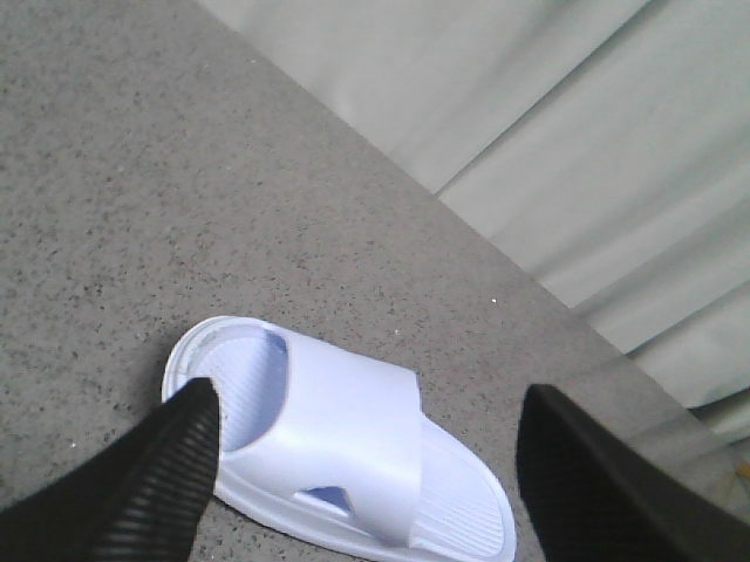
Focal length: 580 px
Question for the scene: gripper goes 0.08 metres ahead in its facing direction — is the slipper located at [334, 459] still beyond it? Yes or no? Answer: Yes
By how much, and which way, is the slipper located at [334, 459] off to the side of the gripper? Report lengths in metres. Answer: 0.017 metres left or so.
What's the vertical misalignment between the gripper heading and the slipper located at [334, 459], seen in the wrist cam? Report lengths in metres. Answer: Should be 0.105 metres down.
